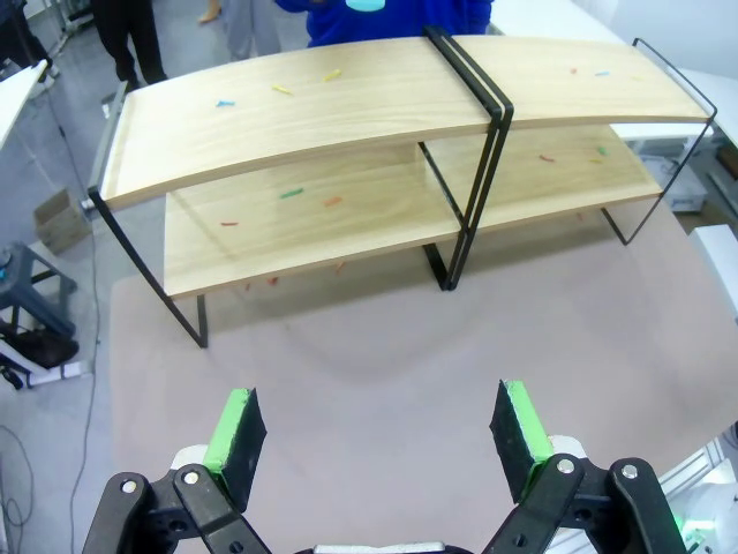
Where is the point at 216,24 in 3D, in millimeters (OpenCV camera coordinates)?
(-1227, -2068, 2756)

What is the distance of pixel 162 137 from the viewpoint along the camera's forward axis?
1.242ft

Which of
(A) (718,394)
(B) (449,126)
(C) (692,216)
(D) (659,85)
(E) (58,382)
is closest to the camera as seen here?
(B) (449,126)

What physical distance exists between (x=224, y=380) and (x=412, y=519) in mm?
343

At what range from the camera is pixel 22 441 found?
1.242 meters

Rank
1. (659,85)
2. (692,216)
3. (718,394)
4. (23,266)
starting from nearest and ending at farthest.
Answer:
(659,85)
(718,394)
(23,266)
(692,216)

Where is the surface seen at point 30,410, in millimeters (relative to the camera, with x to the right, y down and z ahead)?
(-1456, 546, 1317)

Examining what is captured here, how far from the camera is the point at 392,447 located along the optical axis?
560 millimetres

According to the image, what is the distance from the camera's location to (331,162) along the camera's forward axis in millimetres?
609

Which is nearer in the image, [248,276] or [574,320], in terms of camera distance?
[248,276]

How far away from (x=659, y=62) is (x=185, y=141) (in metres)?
0.729

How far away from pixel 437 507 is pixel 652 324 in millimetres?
509

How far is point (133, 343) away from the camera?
0.625 metres

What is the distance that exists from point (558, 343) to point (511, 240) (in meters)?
0.209

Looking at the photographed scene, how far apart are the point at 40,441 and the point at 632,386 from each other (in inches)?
77.90

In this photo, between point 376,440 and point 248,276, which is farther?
point 376,440

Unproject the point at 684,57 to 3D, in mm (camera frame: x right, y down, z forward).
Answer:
(1630, -1169, 1489)

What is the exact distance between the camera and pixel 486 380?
610mm

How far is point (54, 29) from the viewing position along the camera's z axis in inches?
100.50

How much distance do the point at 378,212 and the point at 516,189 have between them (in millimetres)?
211

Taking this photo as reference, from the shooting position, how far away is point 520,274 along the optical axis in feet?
2.307

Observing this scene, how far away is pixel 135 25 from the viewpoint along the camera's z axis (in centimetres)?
172.9

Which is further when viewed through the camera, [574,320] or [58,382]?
[58,382]
